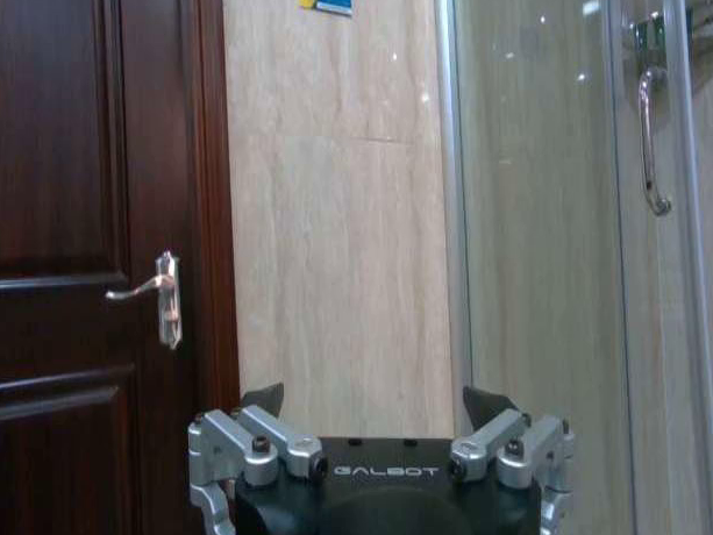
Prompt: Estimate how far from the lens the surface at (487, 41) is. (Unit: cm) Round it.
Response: Around 84 cm

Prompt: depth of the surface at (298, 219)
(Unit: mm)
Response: Around 760 mm

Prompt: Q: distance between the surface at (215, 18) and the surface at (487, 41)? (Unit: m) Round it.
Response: Around 0.57 m

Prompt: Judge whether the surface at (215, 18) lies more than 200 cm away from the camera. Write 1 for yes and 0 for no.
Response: 0

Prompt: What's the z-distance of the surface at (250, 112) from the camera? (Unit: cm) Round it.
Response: Around 73 cm

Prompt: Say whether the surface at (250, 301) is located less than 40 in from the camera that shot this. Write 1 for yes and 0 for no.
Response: 1

